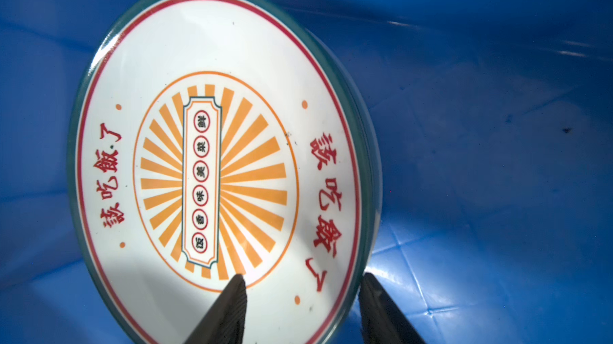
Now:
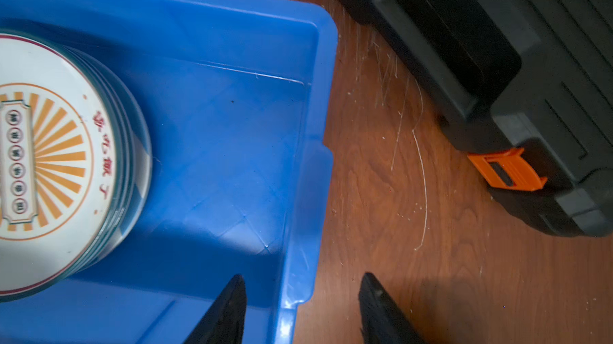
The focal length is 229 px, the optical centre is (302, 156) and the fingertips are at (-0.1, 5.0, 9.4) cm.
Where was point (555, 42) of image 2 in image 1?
out of view
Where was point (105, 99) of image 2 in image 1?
[351, 121]
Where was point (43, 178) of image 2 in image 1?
[227, 214]
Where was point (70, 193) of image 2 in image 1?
[259, 247]
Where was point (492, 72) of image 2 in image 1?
out of view
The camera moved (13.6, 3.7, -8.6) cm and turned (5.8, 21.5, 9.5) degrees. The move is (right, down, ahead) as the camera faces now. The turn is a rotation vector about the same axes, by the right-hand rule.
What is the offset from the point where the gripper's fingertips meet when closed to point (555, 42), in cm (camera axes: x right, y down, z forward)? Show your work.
In image 1: out of view, so can't triangulate
Estimated depth ≈ 16.0 cm
Right of the camera ≈ 17.9 cm
Down from the camera ≈ -7.5 cm
Offset = (right, down, depth) - fingertips = (17.9, -7.5, 16.0) - (-0.1, 5.0, 9.4) = (18.0, -12.5, 6.6) cm
Between the fingers? no
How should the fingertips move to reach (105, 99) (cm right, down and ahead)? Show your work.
In image 1: (351, 121)
Lens distortion: small
Corrected for the turn = (351, 121) rotated by (-5.8, -21.5, -9.5) degrees = (260, 144)
Shift in x = 260 - 105 = 155 px
Pixels from centre = 260 - 302 = -42 px
Depth = (focal length * move right - pixels from centre * move ahead) / shift = (229 * 13.6 - (-42) * (-8.6)) / 155 = (3114.4 - 361.2) / 155 = 2753.2 / 155 = 17.8 cm
Right of the camera ≈ -15.4 cm
Down from the camera ≈ -4.1 cm
Offset = (right, down, depth) - fingertips = (-15.4, -4.1, 17.8) - (-0.1, 5.0, 9.4) = (-15.3, -9.1, 8.4) cm
Between the fingers? no
